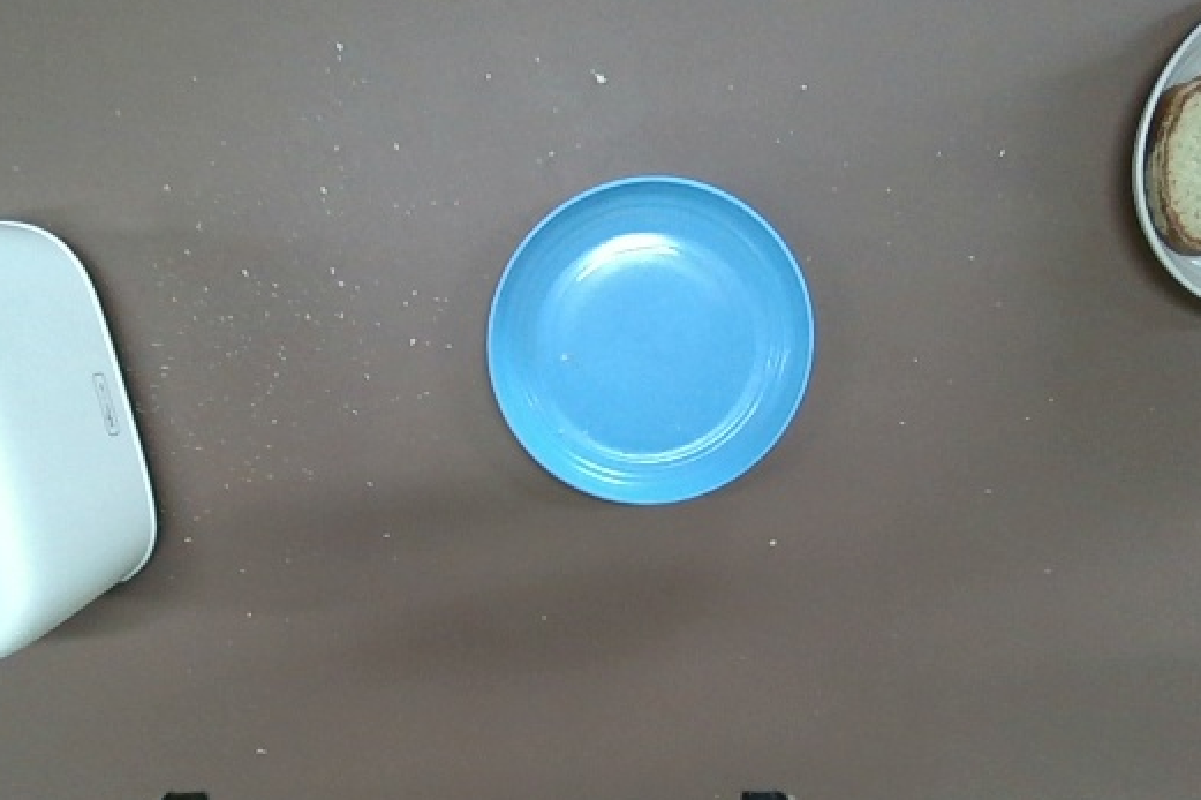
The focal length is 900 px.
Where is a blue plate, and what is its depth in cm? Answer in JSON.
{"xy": [653, 319], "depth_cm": 55.2}
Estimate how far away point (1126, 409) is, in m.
0.579
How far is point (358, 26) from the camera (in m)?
0.522
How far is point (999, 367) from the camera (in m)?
0.572
